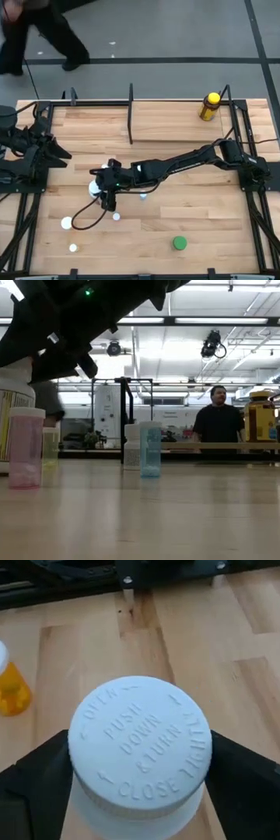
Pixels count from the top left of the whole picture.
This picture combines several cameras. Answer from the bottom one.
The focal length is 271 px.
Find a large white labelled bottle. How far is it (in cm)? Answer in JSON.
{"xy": [140, 750], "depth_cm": 9.0}
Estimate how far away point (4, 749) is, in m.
0.244
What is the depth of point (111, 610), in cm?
32.1
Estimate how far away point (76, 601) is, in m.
0.338
